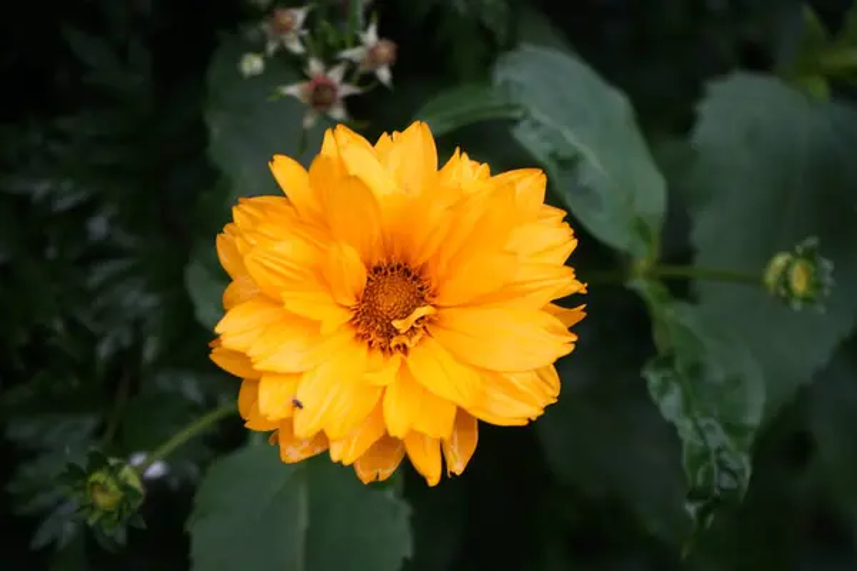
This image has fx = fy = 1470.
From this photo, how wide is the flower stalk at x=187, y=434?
0.3 centimeters

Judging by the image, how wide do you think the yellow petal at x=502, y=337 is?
1.2 centimeters

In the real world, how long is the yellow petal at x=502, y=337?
2.7 centimeters

